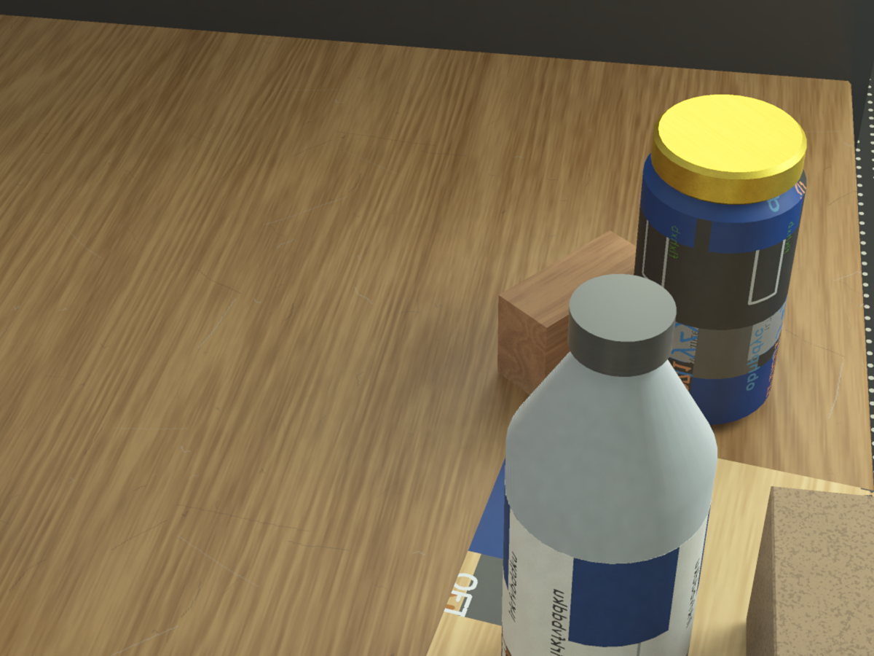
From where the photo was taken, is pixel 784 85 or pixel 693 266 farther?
pixel 784 85

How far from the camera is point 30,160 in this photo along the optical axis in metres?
0.80

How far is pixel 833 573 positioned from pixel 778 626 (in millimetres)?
30

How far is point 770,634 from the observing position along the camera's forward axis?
0.47 metres

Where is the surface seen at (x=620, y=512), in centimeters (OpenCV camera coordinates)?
(5.3, 5.3, 42.7)

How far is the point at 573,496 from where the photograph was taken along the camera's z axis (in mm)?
429

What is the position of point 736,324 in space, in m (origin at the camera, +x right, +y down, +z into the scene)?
(0.120, -0.001, 0.593)

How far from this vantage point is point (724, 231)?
0.56 meters

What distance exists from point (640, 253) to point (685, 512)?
187 mm

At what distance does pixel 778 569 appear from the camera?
1.572 feet

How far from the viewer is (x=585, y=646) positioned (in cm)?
46.6

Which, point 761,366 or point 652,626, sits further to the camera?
point 761,366

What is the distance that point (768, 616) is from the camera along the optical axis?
18.86 inches

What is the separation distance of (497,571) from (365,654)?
0.06 metres

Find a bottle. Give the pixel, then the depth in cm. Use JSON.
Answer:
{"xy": [607, 487], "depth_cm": 42.6}

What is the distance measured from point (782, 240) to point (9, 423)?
1.102 feet

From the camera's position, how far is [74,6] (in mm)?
913

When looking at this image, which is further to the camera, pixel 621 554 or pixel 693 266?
pixel 693 266
